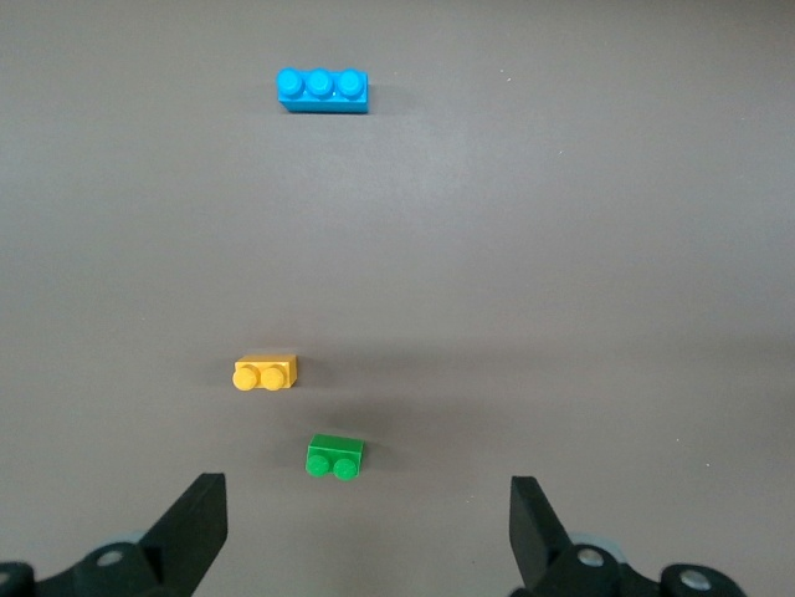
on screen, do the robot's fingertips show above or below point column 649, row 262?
below
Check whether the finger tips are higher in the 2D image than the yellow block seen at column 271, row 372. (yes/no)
no
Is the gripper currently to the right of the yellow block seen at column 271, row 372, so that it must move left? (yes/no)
yes
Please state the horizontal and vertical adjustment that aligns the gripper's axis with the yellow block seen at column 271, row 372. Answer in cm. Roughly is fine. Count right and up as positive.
(-13, -5)
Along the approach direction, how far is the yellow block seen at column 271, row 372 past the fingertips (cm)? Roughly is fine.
36
